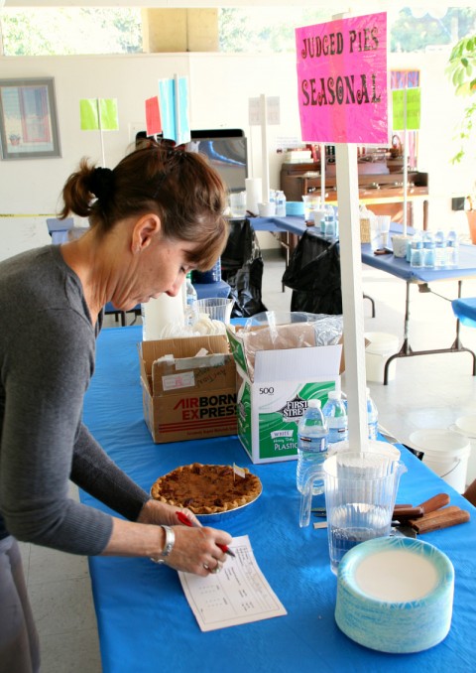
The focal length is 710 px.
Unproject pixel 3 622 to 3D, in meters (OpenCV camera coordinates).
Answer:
(-0.40, 0.49, 1.21)

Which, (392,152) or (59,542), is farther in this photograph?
(392,152)

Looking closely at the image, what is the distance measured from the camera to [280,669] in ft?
3.39

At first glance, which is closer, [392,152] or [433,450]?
[433,450]

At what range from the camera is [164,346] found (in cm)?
199

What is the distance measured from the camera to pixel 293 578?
4.09 ft

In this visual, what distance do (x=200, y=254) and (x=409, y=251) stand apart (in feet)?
10.1

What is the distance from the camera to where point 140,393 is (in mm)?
2184

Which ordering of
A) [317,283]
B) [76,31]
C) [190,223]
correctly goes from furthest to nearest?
1. [76,31]
2. [317,283]
3. [190,223]

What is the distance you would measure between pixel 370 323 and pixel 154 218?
4599 mm

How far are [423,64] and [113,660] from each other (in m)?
8.75

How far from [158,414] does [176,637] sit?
2.44 ft

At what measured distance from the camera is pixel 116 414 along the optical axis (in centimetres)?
202

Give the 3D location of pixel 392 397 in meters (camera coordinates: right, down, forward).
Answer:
(0.87, 0.34, 3.98)

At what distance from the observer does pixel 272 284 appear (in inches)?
282

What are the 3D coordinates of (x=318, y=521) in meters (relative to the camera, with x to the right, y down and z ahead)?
(0.16, 0.37, 1.43)

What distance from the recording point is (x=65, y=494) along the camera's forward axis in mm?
1022

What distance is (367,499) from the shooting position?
1.25m

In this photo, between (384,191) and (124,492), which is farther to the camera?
(384,191)

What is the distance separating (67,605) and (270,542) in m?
1.20

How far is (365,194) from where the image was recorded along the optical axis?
7.84 meters

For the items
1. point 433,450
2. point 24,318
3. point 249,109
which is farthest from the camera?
point 249,109

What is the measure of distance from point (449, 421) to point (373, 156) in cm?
524
